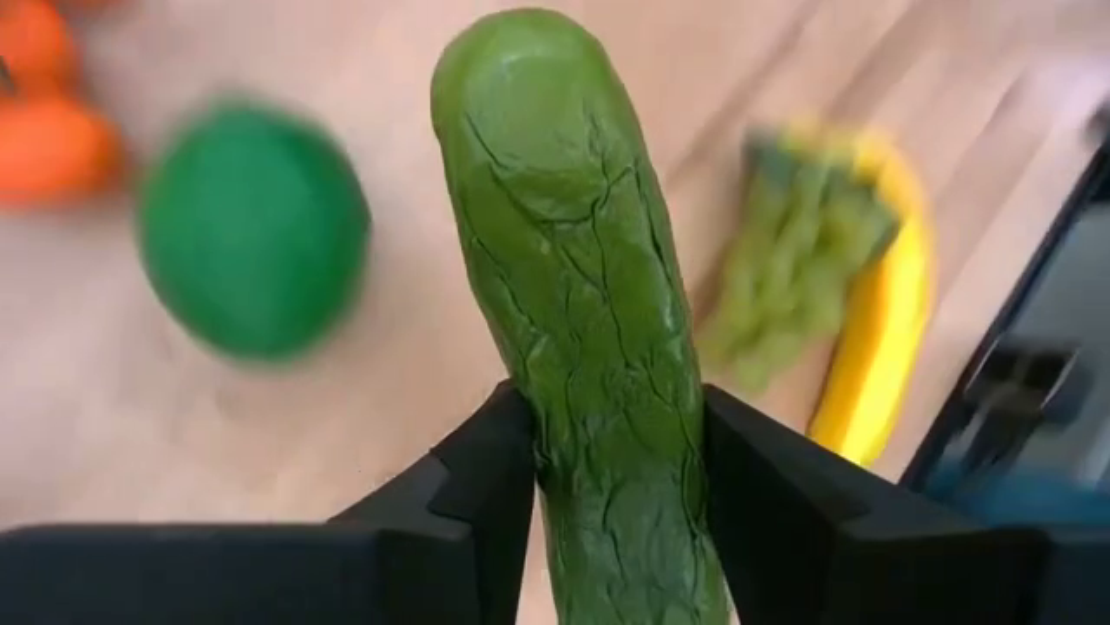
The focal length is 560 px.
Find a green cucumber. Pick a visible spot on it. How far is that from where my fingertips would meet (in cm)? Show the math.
Where the fingertips would meet: at (611, 416), depth ≈ 11.0 cm
Green cucumber: at (555, 261), depth ≈ 8.3 cm
Forward = object depth − fingertip depth = 8.3 − 11.0 = -2.7 cm
Right of the fingertips ≈ -1.1 cm
Down from the fingertips ≈ -2.7 cm
Total distance = √(forward² + right² + down²) = √((-2.7)² + (-1.1)² + (-2.7)²) = 4.0 cm
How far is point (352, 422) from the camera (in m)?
0.228
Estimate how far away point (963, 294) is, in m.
0.351
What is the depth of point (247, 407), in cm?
21.5
